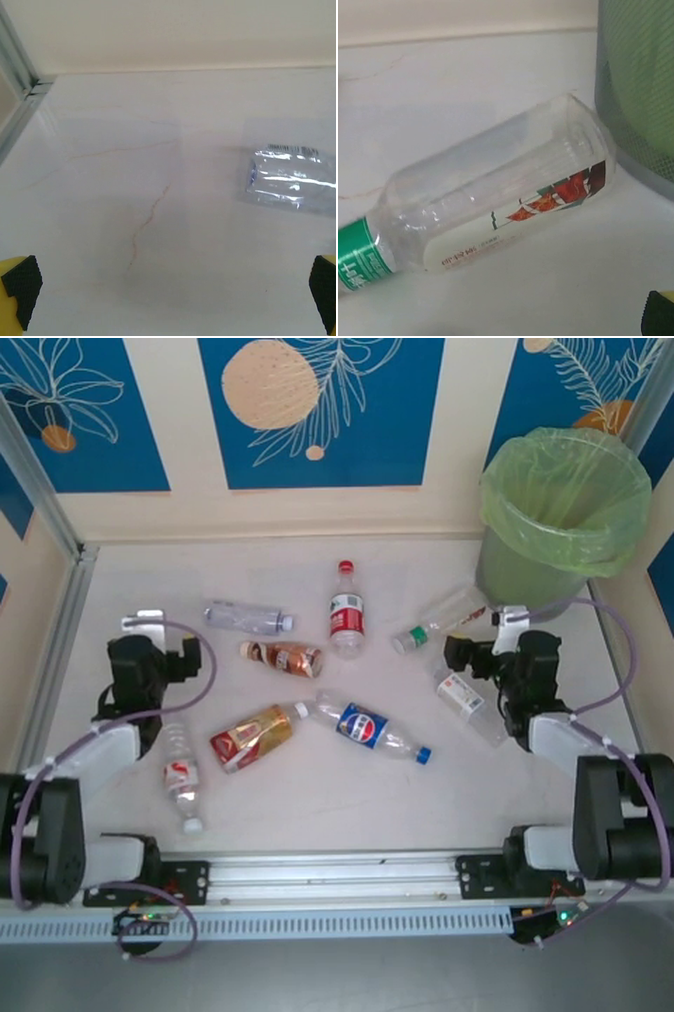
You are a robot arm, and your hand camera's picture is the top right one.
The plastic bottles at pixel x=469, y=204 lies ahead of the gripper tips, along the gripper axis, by 10.7cm.
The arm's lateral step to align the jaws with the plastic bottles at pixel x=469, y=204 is 0.4cm to the right.
